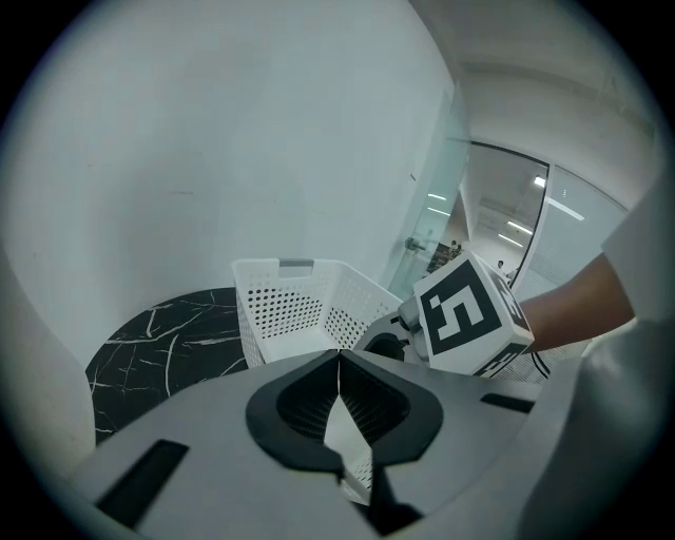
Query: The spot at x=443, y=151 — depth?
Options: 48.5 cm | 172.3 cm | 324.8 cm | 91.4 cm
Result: 91.4 cm
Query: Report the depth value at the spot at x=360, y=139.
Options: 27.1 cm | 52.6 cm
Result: 52.6 cm
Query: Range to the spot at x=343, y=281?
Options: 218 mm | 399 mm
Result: 399 mm
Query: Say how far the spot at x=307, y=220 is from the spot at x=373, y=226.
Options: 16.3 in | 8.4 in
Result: 16.3 in
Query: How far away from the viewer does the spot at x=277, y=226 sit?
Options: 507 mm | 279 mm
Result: 507 mm
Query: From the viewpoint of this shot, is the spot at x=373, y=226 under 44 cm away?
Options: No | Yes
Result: No
